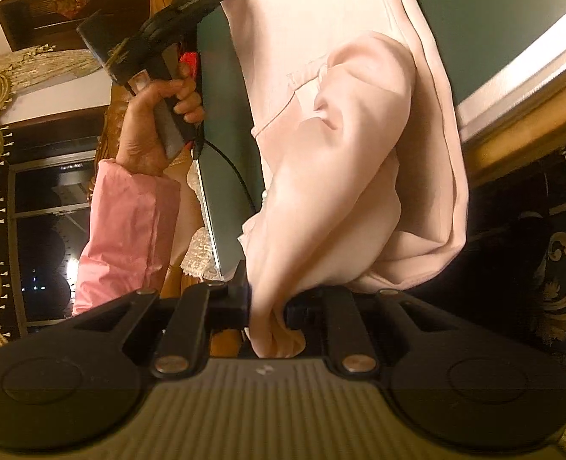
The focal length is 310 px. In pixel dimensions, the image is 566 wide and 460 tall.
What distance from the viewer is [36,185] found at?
8.333ft

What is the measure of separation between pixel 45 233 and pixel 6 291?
2.557ft

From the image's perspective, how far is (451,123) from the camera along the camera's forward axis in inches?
4.92

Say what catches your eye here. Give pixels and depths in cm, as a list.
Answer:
- pink sleeve [128, 230]: 35.5 cm

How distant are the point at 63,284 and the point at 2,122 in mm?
1782

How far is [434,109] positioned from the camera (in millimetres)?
127

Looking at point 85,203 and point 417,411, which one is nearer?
point 417,411

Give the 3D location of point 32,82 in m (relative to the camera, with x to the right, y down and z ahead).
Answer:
(-2.349, -1.331, 2.033)

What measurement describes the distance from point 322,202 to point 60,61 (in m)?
3.275

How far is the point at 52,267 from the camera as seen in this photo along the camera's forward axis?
2635mm

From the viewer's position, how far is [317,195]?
0.090m

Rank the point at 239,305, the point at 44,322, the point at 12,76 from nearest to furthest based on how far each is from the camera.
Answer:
1. the point at 239,305
2. the point at 12,76
3. the point at 44,322

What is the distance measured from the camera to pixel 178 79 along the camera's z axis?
32.4 centimetres

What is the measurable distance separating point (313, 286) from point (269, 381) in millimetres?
49

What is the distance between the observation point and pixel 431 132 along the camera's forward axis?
127 mm

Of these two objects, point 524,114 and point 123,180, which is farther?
point 123,180

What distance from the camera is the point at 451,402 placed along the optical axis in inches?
1.77

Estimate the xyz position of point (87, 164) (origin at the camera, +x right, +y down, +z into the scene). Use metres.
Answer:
(-2.001, -0.631, 2.751)
